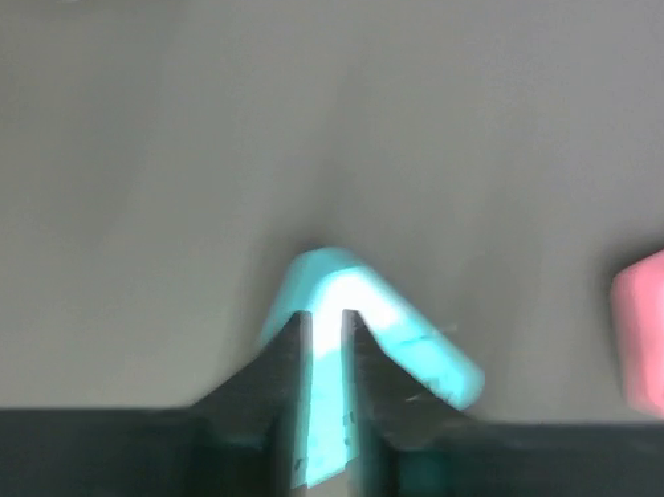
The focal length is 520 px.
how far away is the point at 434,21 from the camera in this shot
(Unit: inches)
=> 12.4 inches
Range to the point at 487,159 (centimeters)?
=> 34.2 centimeters
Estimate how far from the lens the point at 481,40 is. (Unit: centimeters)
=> 33.1 centimeters
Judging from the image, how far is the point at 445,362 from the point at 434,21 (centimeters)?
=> 20.3 centimeters
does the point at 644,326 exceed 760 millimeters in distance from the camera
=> No
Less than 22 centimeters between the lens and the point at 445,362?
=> No
